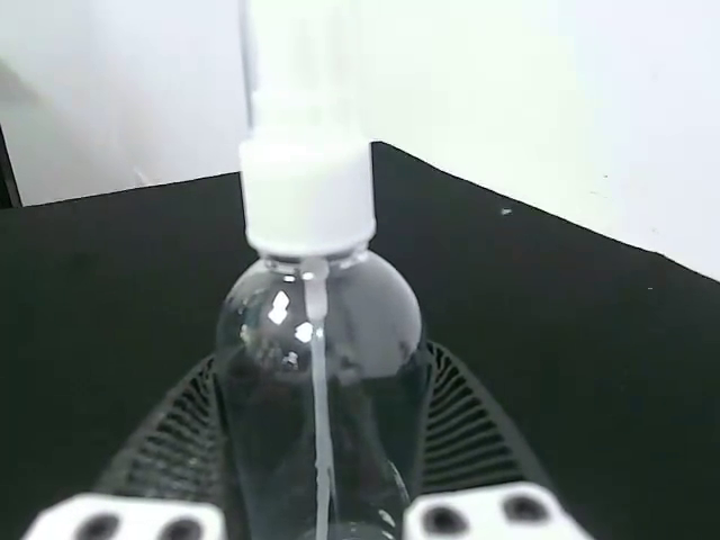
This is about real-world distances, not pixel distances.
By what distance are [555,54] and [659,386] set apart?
26.4cm

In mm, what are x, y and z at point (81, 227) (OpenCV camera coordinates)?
(-158, -22, 300)

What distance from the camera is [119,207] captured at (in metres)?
0.322

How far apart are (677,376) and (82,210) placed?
328 millimetres

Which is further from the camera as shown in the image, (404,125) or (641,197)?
(404,125)

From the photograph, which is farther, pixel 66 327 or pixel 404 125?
pixel 404 125

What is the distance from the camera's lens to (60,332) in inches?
8.86

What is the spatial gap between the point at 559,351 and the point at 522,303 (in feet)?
0.117

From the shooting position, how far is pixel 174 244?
0.288 m

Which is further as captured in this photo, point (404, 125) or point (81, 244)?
point (404, 125)

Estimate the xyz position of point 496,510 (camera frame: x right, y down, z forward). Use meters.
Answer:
(0.021, 0.036, 0.076)

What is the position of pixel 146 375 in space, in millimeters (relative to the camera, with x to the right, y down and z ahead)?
(-82, 44, 204)

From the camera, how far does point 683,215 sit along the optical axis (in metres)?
0.343

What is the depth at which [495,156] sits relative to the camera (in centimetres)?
44.1

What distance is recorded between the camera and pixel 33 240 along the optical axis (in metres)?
0.287

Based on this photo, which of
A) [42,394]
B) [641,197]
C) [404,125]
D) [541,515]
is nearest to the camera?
[541,515]

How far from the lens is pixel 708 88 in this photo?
12.33 inches

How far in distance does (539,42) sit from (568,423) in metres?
0.300

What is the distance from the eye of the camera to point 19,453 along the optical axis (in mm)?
173

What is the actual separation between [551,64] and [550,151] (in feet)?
0.208

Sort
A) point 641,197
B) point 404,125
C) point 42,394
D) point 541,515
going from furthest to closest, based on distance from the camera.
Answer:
point 404,125 > point 641,197 > point 42,394 > point 541,515

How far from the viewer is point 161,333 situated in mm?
225

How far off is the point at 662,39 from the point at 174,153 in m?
0.808
